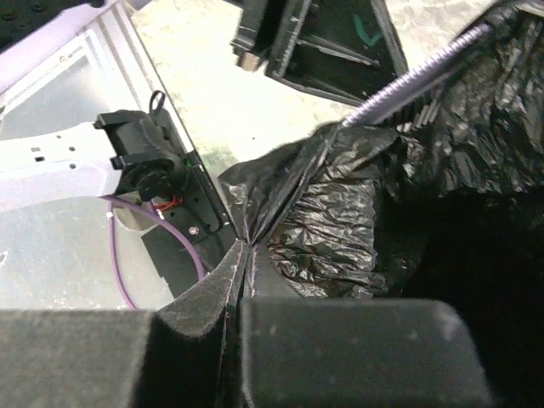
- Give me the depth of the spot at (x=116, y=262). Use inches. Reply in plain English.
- Relative to the camera, the spot at (x=116, y=262) sits at a depth of 20.8 inches.
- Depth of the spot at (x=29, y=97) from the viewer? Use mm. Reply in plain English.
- From the lens, the spot at (x=29, y=97) is about 603 millimetres away.
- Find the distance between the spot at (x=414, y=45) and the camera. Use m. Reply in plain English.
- In camera coordinates, the spot at (x=414, y=45) has a depth of 0.456 metres.
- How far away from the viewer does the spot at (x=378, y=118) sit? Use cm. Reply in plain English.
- Looking through the camera, the spot at (x=378, y=118) is about 17.0 centimetres away.
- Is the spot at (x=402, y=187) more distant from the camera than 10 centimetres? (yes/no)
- Yes
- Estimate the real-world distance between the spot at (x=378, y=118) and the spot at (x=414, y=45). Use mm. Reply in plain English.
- The distance of the spot at (x=378, y=118) from the spot at (x=414, y=45) is about 350 millimetres.
